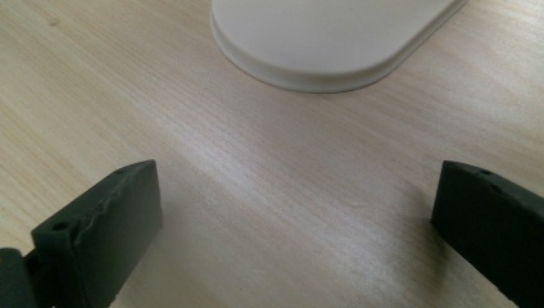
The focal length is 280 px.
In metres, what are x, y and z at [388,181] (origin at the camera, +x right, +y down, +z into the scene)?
(0.043, 0.010, 0.102)

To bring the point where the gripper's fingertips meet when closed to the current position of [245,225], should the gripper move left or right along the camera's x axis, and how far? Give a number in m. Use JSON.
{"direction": "left", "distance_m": 0.018}

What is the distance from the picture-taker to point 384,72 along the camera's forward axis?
124 millimetres

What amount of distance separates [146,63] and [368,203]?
0.114m

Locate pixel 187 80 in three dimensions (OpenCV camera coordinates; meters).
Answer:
(-0.037, -0.033, 0.124)

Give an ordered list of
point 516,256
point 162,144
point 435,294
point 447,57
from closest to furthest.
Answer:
point 516,256 < point 435,294 < point 162,144 < point 447,57

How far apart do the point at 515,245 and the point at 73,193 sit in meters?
0.131

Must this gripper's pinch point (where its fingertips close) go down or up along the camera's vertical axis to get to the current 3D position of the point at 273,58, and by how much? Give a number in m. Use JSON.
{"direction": "up", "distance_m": 0.049}

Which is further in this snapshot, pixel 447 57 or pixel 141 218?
pixel 447 57

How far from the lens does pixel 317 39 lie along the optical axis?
0.400 feet

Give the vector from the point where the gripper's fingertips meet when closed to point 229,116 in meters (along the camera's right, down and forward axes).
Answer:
(-0.026, -0.024, 0.003)

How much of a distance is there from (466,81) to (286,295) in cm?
12.0

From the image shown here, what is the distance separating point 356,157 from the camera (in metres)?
0.107

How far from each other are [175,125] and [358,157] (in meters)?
0.074

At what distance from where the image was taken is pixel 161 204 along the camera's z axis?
0.309 feet

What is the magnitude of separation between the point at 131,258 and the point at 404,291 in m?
0.080

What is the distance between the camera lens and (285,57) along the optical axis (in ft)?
0.389

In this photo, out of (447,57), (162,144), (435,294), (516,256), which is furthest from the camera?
(447,57)

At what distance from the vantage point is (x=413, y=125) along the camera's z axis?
0.373 ft

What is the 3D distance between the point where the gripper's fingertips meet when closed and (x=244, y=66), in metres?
0.055

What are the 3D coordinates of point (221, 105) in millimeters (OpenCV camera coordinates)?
(-21, -21, 118)

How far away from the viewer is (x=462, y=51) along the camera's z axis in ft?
0.435

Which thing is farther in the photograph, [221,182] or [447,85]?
[447,85]

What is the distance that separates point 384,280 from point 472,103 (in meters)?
0.087

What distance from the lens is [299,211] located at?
0.319ft

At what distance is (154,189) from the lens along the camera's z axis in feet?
0.271

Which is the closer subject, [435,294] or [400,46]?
[435,294]
